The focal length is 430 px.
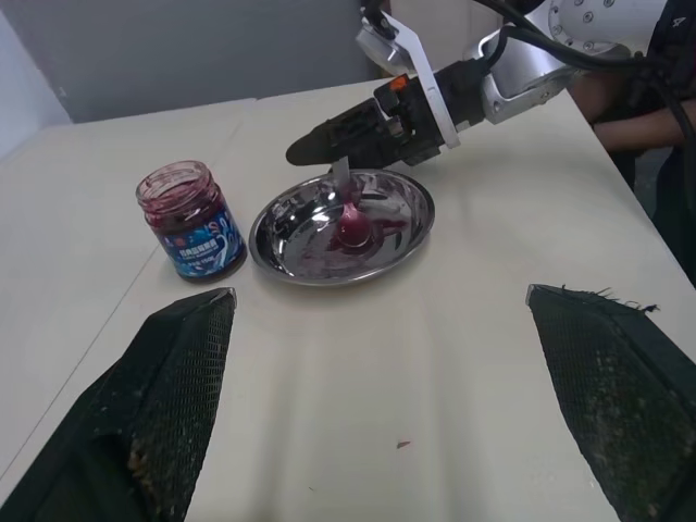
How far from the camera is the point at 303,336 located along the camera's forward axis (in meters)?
0.282

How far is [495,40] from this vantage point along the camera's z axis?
0.959 ft

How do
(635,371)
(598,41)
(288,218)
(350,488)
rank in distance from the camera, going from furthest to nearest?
(288,218) → (598,41) → (350,488) → (635,371)

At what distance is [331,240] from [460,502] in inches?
7.94

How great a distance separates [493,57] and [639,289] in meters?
0.179

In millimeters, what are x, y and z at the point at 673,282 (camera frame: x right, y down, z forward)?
(202, 12, 263)

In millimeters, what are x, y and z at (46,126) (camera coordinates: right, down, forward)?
(-538, -244, 774)

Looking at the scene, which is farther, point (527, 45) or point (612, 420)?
point (527, 45)

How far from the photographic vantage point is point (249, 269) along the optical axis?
343mm

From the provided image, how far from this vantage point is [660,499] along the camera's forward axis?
0.202 feet

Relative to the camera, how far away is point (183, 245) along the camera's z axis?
0.308m

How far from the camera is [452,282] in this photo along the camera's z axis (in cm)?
29.3

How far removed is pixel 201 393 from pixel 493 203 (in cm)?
31.2

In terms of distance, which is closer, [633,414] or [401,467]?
[633,414]

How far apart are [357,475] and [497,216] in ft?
0.711

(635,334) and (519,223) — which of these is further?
(519,223)

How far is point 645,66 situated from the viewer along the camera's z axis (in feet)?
0.886

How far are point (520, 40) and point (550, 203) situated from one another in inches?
4.85

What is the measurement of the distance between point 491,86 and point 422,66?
0.165ft

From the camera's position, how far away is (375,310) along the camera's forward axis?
0.287 metres

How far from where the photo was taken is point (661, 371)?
0.061 metres

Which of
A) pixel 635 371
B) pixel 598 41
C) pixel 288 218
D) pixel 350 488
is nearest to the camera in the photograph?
pixel 635 371

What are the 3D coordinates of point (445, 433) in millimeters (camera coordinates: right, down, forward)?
(50, 86, 217)
